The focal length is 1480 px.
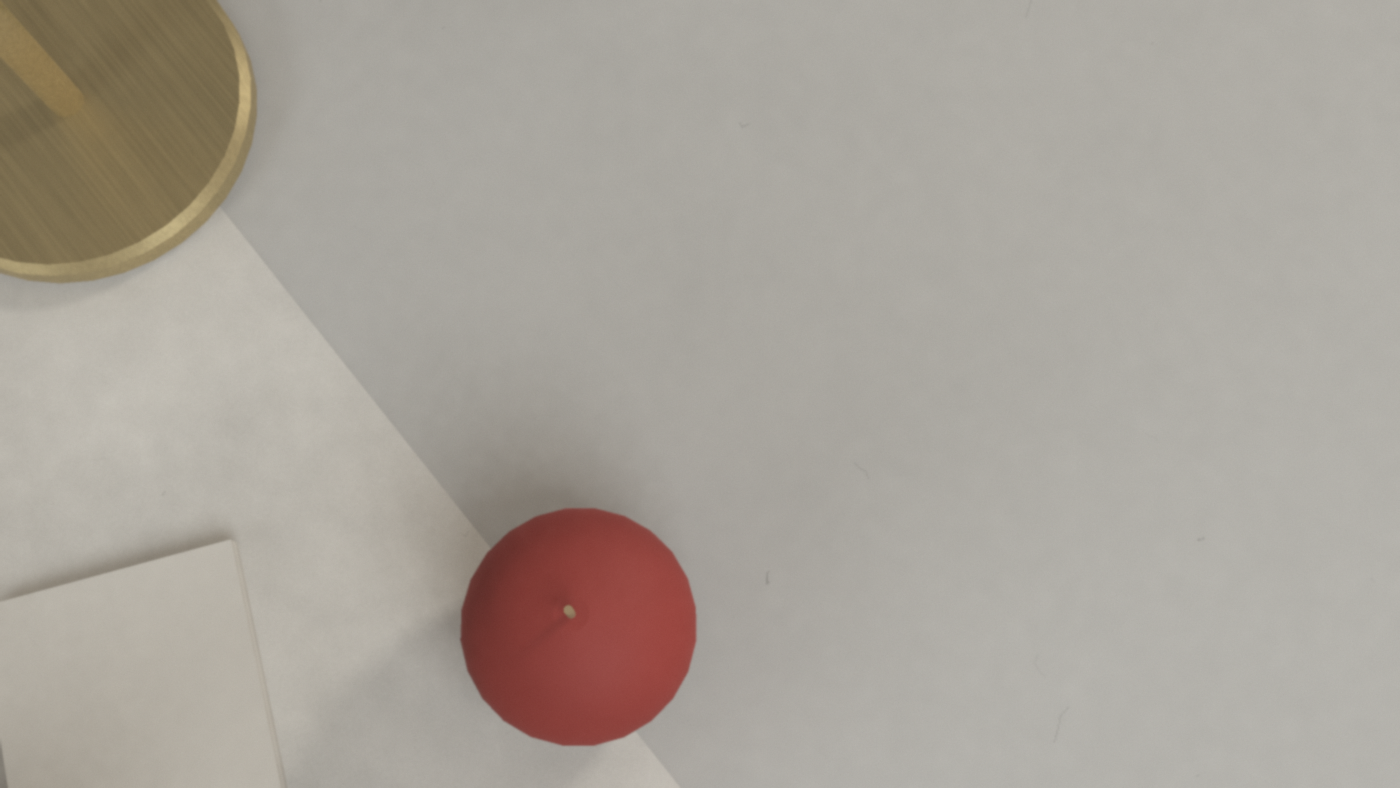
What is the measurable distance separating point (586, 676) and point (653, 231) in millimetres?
172

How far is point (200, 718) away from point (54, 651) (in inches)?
2.09

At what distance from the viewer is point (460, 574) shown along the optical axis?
0.491m

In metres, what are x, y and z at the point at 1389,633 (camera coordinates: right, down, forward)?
(0.228, 0.079, 0.488)

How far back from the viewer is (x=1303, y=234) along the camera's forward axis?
0.524 meters

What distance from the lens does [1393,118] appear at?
1.757 feet

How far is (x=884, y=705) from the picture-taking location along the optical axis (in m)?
0.481

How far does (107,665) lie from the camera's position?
1.556 feet

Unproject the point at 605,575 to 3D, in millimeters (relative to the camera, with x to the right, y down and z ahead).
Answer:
(-27, 52, 426)

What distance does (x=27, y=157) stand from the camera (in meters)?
0.513

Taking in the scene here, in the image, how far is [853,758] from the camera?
1.565 feet

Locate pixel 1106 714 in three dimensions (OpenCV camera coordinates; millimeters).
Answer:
(133, 104, 481)

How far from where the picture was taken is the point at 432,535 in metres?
0.494

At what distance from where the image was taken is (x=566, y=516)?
444mm

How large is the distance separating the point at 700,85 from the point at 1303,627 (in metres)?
0.280

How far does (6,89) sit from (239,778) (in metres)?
0.255

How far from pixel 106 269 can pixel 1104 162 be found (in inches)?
13.88

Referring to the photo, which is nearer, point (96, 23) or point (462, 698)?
point (462, 698)

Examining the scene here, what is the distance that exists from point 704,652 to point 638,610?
66 millimetres

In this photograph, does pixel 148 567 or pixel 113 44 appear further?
pixel 113 44

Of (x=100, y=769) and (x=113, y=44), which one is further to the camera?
(x=113, y=44)
